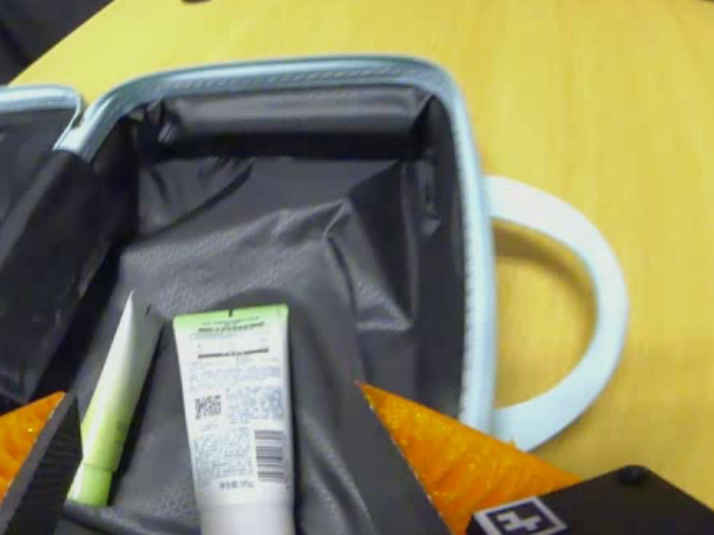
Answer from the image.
**Question:** How far does the camera sit from the slim green tube at pixel (119, 402)?
1: 10.7 cm
2: 22.9 cm
**Answer:** 2

**Question:** depth from camera for the white tube at pixel (233, 427)
1: 44.5 cm
2: 21.8 cm
**Answer:** 2

**Question:** How much distance separates the camera from the point at (642, 242)?
1: 30.4 cm
2: 14.3 cm
**Answer:** 1

